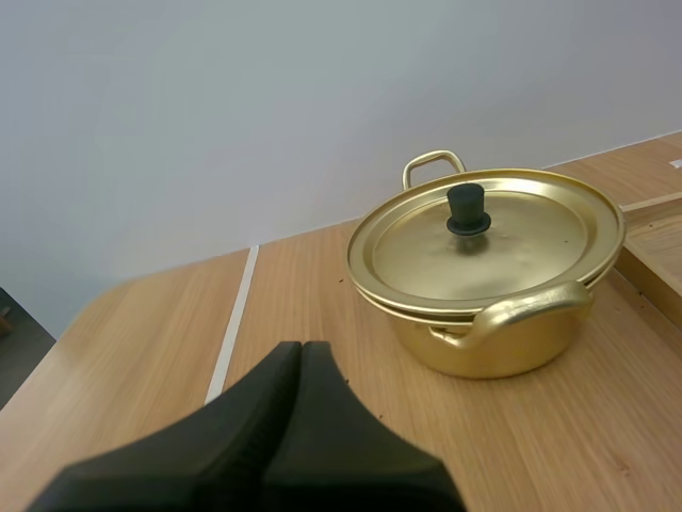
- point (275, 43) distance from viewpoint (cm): 38.2
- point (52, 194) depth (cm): 45.8
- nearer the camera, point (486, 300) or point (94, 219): point (486, 300)
